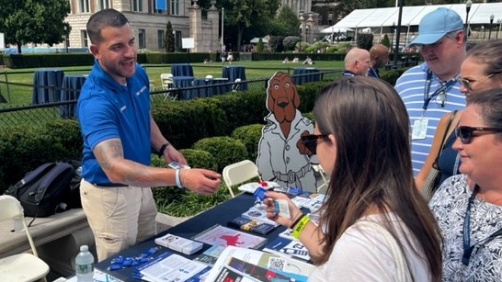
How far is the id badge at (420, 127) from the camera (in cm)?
309.0
